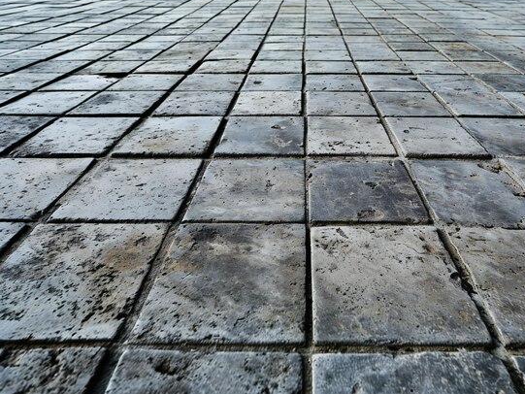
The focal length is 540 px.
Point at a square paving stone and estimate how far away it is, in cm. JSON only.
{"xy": [389, 288], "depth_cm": 65.6}
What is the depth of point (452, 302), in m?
0.634
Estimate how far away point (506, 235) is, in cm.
75.3
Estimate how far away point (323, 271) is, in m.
0.683
